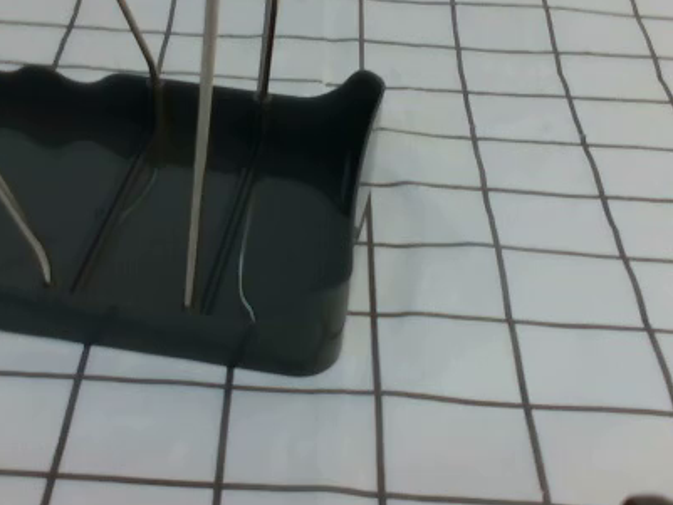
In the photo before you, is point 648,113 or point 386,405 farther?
point 648,113

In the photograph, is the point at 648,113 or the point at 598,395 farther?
the point at 648,113

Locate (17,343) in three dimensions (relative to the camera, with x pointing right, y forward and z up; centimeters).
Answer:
(-10.8, 33.9, -3.1)

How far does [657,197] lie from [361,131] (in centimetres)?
12.7

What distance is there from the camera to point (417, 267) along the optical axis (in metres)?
0.388

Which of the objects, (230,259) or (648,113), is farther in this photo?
(648,113)

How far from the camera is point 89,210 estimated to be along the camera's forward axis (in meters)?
0.401

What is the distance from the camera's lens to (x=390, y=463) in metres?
0.314

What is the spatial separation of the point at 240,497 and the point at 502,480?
81 millimetres

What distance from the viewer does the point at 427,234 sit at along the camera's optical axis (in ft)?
1.330

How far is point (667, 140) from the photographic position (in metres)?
0.474

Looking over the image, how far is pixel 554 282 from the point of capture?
38.8 centimetres

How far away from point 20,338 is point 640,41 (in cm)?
36.1

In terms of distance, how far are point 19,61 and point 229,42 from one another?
0.103 meters

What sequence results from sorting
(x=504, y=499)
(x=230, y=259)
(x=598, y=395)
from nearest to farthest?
(x=504, y=499) < (x=598, y=395) < (x=230, y=259)

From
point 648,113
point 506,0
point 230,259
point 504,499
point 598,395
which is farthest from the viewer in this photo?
point 506,0

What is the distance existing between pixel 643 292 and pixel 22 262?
0.760 feet

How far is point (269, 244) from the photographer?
395 millimetres

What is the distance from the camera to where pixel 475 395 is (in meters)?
0.340

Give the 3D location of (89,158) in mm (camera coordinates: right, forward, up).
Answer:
(-104, 428, 40)

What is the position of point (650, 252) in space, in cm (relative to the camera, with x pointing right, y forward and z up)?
(12.3, 40.8, 0.0)

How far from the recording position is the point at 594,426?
334 millimetres

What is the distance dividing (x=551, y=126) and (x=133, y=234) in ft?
0.660
